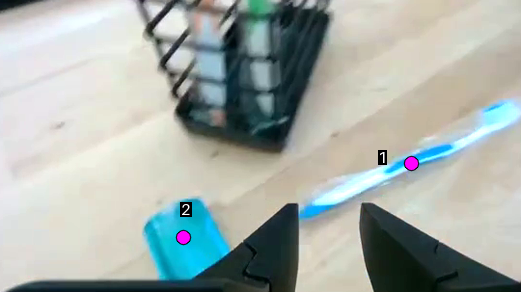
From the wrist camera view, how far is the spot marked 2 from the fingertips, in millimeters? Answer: 91 mm.
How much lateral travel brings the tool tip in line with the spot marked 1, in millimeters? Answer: 64 mm right.
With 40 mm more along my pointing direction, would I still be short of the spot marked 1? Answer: Yep.
